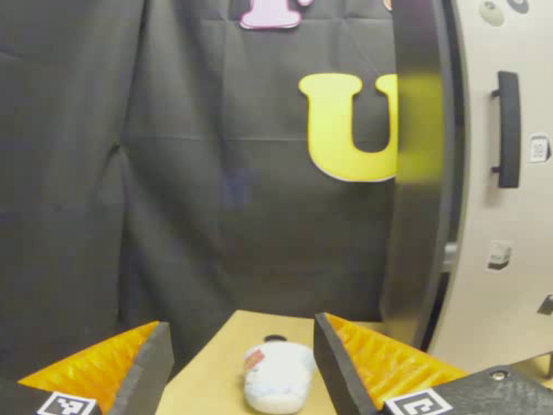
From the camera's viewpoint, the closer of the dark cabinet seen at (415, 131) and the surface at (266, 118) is the dark cabinet seen at (415, 131).
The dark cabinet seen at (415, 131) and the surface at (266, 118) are 19.2 in apart.
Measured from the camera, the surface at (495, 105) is 15.5 in away.
